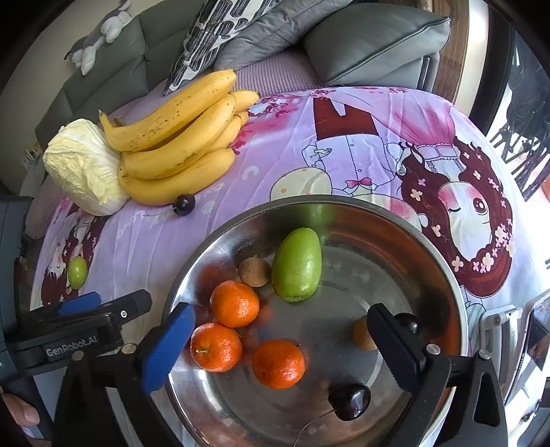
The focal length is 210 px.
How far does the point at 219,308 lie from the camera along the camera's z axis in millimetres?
141

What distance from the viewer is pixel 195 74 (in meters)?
0.377

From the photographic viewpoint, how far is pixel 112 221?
253 mm

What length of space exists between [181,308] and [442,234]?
20.7 cm

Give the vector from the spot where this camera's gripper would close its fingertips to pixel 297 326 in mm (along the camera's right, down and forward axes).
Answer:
(13, 28, 24)

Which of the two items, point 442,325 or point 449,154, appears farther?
point 449,154

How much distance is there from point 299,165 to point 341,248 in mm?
102

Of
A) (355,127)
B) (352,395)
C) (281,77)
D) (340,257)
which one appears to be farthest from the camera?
(281,77)

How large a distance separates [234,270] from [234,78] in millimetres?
202

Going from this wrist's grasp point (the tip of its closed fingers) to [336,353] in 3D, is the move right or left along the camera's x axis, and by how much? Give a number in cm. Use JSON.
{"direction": "right", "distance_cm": 4.2}

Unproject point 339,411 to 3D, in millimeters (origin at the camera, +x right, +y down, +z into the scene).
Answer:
(41, 114, 104)

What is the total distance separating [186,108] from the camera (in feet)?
0.575

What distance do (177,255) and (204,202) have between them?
0.064m

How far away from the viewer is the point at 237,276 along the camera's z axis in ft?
0.572

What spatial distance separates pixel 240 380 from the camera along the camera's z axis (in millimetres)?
142

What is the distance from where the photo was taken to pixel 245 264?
0.523 ft

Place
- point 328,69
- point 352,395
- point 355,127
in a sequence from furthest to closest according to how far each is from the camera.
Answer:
1. point 328,69
2. point 355,127
3. point 352,395

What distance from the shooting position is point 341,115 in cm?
23.9

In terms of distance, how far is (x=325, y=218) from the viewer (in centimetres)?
16.2

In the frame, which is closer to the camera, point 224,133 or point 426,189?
point 426,189

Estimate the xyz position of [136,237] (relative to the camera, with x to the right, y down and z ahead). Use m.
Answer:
(-0.182, -0.007, 0.225)

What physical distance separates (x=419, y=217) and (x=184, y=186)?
0.814 feet

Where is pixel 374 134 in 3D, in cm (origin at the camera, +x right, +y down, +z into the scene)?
(11.6, -13.1, 21.3)

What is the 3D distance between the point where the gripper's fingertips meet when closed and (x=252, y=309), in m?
0.027

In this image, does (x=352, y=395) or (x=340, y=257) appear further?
(x=340, y=257)

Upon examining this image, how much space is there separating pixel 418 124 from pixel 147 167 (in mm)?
347

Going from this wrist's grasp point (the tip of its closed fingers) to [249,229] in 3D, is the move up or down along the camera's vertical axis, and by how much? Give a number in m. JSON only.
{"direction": "up", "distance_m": 0.047}
